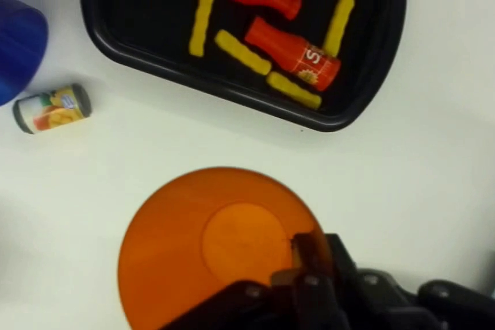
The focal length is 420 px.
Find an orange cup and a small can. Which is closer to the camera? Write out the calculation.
Orange cup: pixel (166, 252), depth ≈ 18.0 cm
Small can: pixel (53, 107), depth ≈ 32.3 cm
Depths: 18.0 < 32.3
Closer: orange cup
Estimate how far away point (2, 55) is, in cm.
32.6
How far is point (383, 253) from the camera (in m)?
0.443
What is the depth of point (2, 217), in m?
0.365
